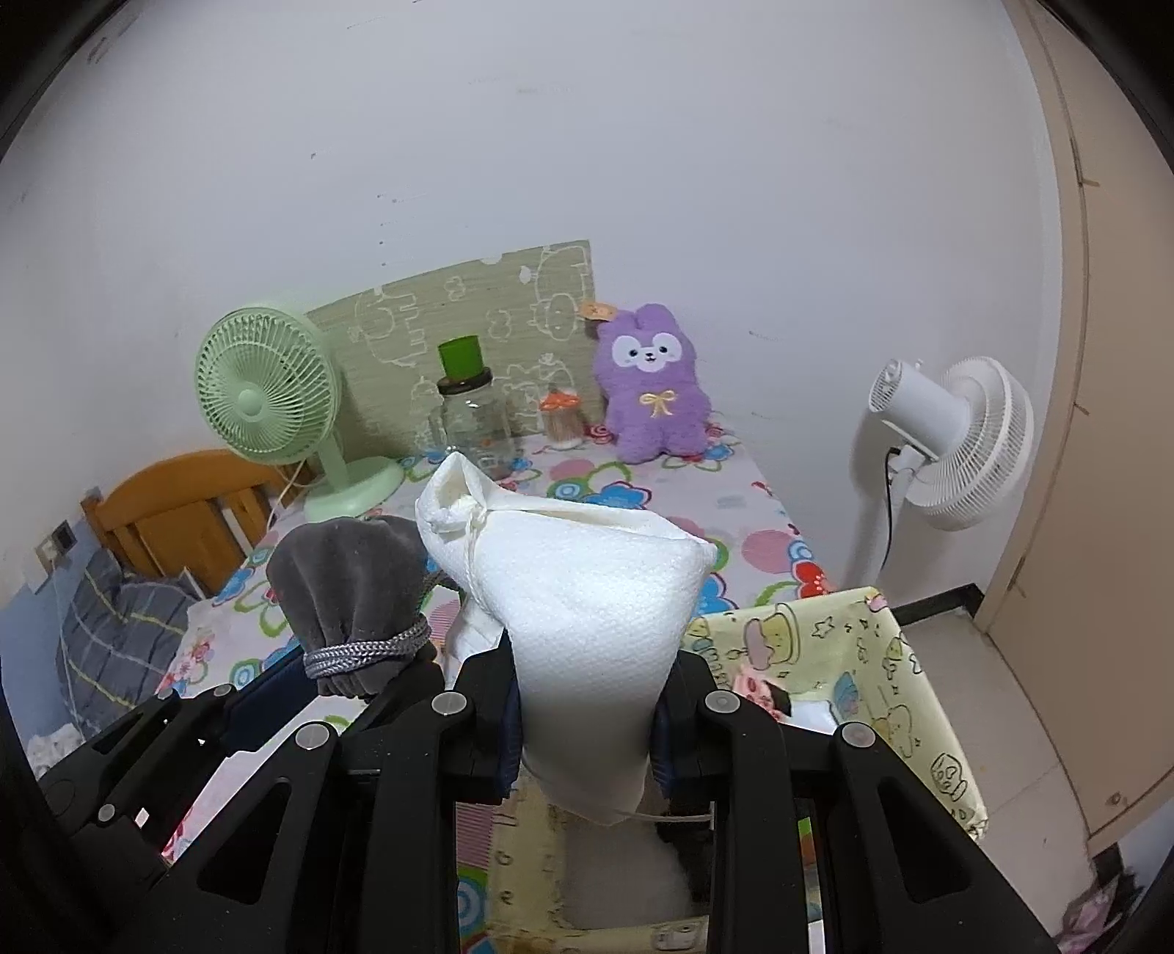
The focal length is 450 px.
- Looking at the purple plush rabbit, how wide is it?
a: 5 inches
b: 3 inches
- a
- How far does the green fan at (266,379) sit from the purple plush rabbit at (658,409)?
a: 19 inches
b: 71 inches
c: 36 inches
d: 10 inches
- a
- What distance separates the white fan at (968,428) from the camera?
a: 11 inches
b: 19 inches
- b
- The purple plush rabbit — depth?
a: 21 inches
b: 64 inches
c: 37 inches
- a
